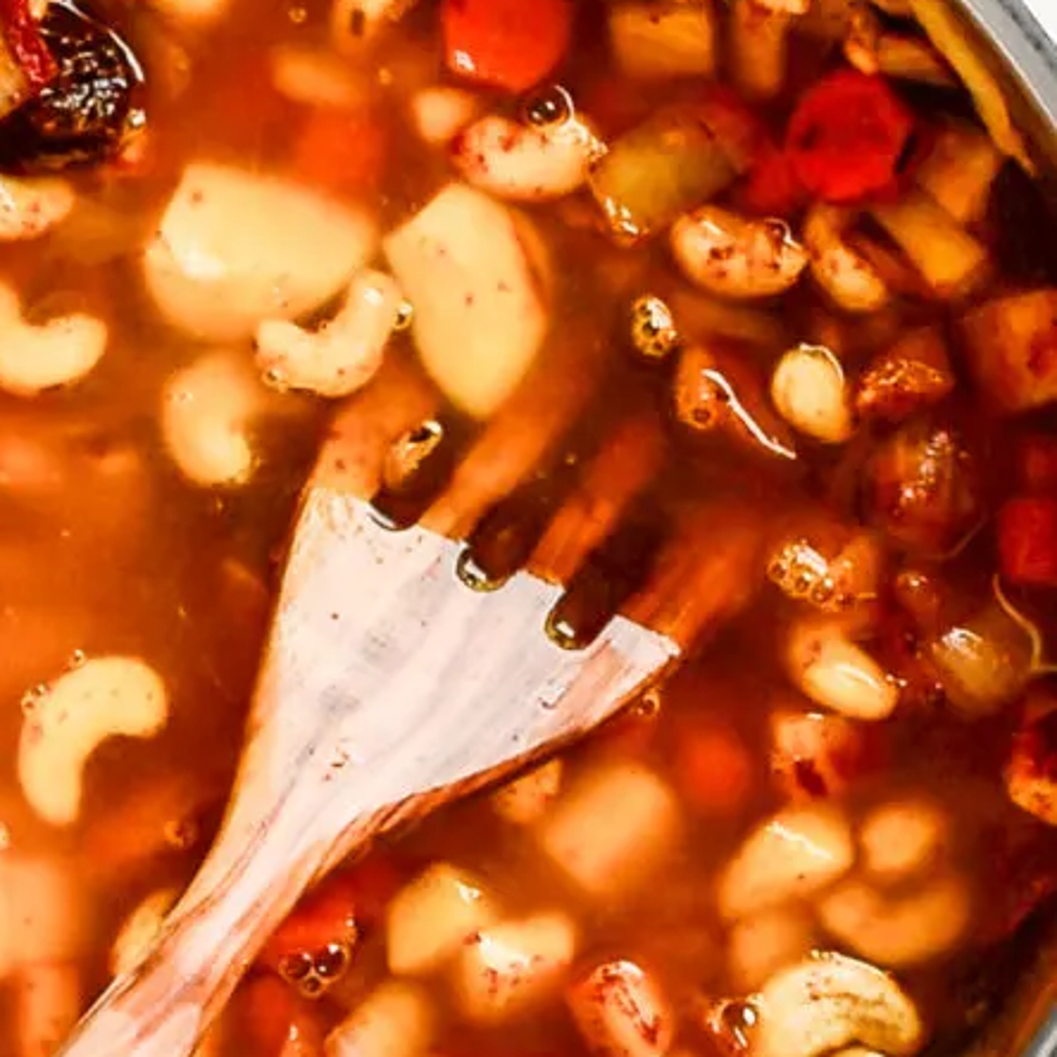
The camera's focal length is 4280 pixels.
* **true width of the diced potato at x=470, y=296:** 0.018 m
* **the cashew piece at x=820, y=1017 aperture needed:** 0.014 m
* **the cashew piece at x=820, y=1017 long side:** 0.025 m
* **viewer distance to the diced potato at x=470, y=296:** 0.582 m
